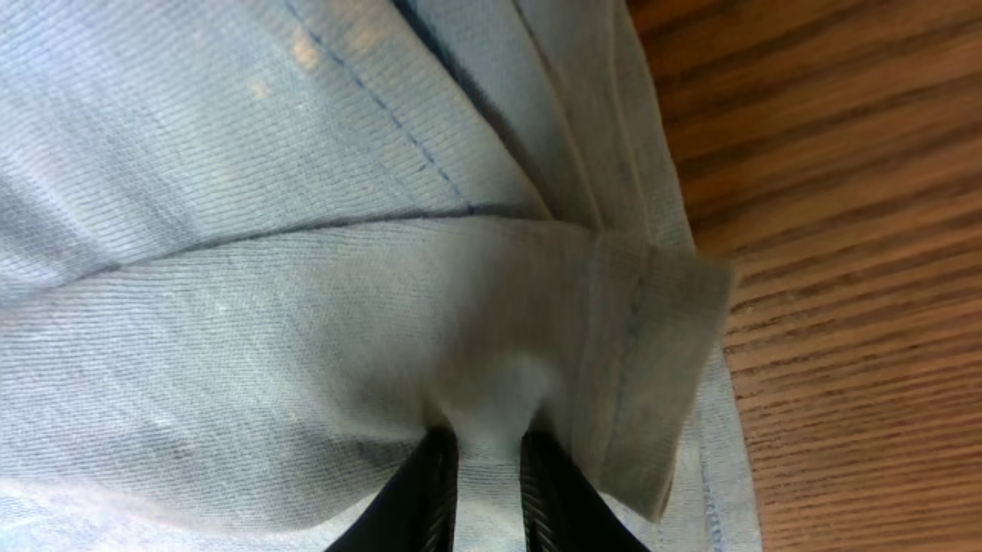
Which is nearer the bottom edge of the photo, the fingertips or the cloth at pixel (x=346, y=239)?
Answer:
the fingertips
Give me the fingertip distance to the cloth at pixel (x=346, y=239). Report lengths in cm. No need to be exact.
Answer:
5 centimeters
